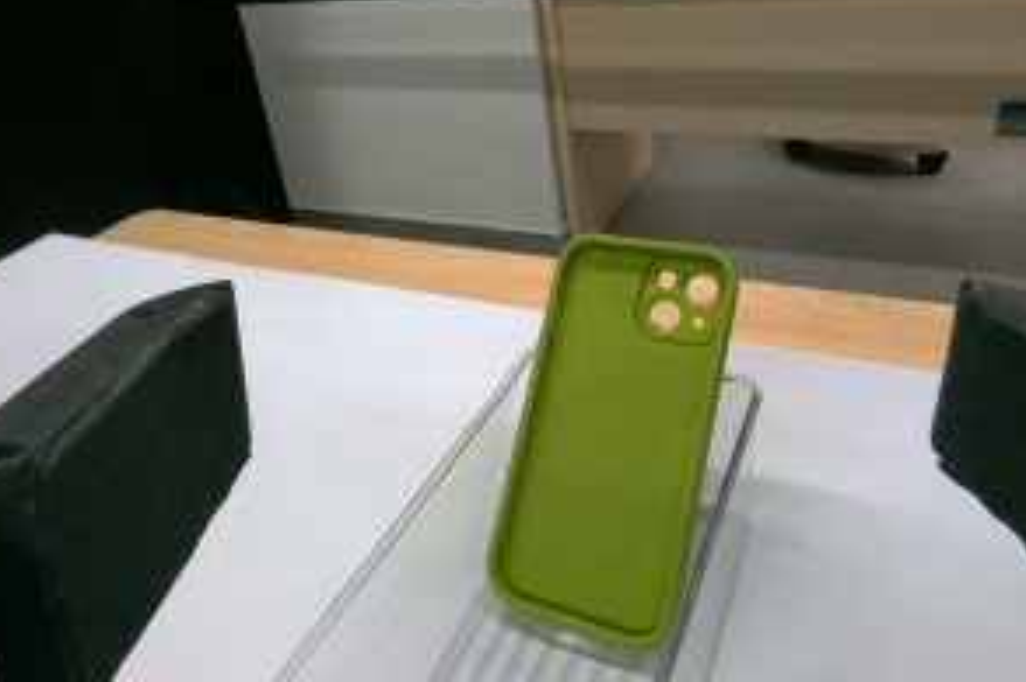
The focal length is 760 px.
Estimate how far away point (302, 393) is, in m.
0.440
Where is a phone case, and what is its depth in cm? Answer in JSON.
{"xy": [600, 501], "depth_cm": 29.4}
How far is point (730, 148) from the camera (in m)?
2.192
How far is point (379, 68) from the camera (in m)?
1.705
